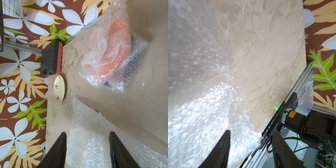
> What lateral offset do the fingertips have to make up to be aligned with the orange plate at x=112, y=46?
Right 5.4 centimetres
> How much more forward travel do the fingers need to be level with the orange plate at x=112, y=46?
15.2 centimetres
